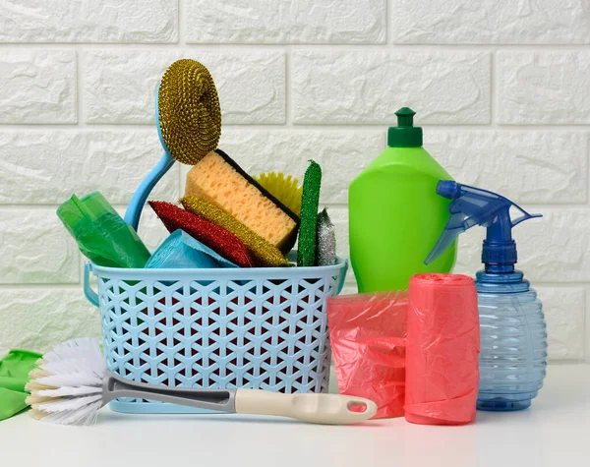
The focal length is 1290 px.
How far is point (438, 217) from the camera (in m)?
1.09
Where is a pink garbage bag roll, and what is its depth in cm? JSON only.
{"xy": [442, 349], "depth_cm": 101.5}
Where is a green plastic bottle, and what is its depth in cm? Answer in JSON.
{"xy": [397, 211], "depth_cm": 109.4}
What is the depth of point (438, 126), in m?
1.33
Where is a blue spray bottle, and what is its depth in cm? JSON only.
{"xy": [500, 299], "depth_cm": 105.7}
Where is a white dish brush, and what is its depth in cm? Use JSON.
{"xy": [96, 385], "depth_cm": 105.5}
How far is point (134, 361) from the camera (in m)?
1.07
